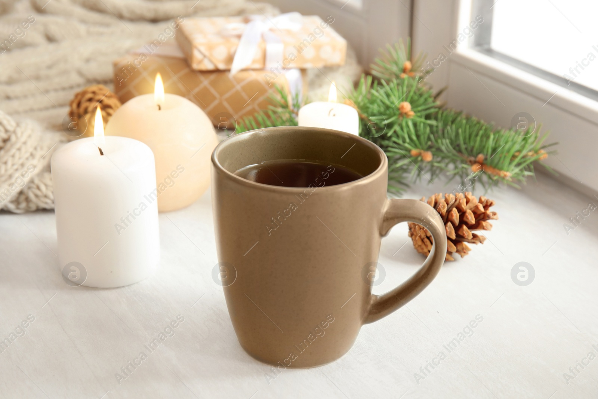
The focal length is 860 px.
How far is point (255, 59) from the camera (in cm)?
67.7
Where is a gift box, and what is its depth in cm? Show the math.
Pixel: (203, 84)
Opposite edges: (113, 70), (305, 91)
Size in pixels = √((305 - 113)² + (91 - 70)²) = 193 px
Actual size ≈ 15.3 cm
Depth = focal length × actual size / size in pixels = 860 × 15.3 / 193 = 68.2 cm
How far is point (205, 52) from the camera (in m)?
0.667
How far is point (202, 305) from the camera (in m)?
0.496
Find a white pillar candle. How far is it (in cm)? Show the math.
Pixel: (106, 209)
Opposite edges: (97, 109), (112, 287)
Size in pixels = √((112 - 97)² + (287 - 109)²) = 179 px
Actual size ≈ 10.4 cm
Depth = focal length × actual size / size in pixels = 860 × 10.4 / 179 = 50.0 cm
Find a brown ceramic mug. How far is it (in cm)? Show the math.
Pixel: (308, 245)
Opposite edges: (303, 128), (314, 365)
Size in pixels = √((314 - 303)² + (365 - 128)²) = 237 px
Actual size ≈ 11.9 cm
Depth = focal length × actual size / size in pixels = 860 × 11.9 / 237 = 43.2 cm
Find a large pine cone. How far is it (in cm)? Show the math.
Pixel: (456, 222)
Opposite edges: (413, 243), (494, 203)
Size in pixels = √((494 - 413)² + (243 - 203)²) = 90 px
Actual size ≈ 5.5 cm
Depth = focal length × actual size / size in pixels = 860 × 5.5 / 90 = 52.6 cm
